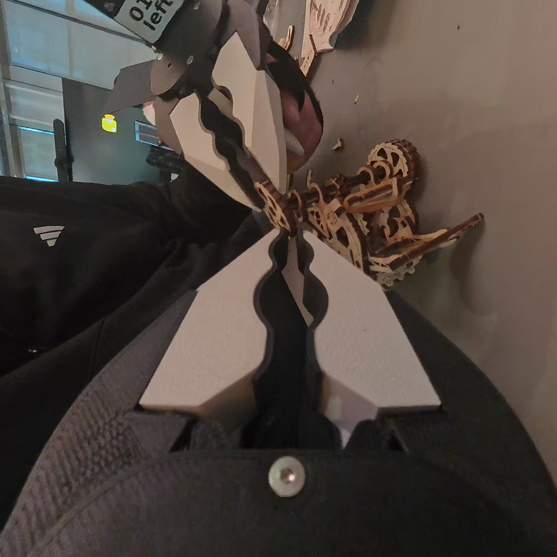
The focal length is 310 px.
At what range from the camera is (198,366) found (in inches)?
2.89

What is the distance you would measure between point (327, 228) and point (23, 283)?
26.9 centimetres

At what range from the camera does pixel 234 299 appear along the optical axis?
0.092 m

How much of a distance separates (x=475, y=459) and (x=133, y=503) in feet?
0.187

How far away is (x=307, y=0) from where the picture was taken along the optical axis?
12.68 inches

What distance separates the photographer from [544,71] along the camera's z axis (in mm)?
117

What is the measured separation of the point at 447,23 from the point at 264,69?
11.0cm

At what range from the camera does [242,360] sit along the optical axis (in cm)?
7.5

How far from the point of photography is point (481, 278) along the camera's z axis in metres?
0.141

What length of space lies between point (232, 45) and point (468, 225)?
0.519 feet

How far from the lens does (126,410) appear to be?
0.215 ft

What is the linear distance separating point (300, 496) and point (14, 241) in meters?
0.347

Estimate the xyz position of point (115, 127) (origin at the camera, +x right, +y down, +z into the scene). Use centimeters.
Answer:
(-180.8, -170.1, 344.8)

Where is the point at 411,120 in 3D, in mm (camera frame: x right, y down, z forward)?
(84, -100, 187)

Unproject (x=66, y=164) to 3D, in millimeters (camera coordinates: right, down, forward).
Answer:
(-2352, -1282, 3497)

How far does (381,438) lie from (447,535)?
16 mm

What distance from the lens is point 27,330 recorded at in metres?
0.264

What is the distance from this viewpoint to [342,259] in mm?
108
